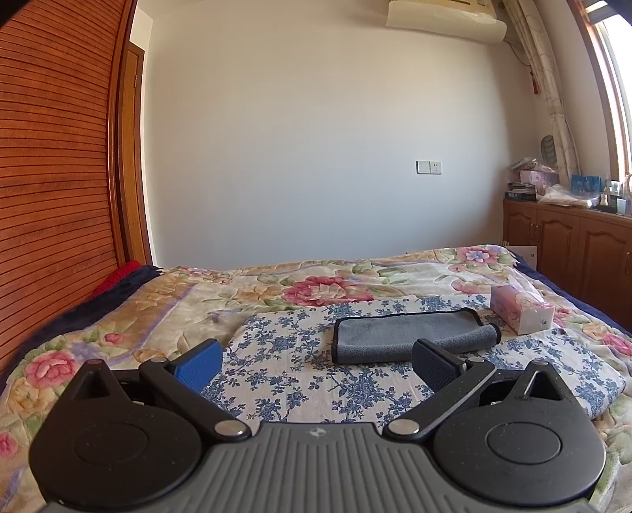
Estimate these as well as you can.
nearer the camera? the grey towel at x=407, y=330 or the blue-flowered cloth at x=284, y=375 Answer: the blue-flowered cloth
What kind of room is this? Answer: It looks like a bedroom.
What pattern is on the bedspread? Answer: Large colorful flowers
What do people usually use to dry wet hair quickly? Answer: A hair dryer
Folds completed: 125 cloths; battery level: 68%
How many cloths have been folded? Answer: 125 cloths
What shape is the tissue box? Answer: The tissue box is a rectangular block.
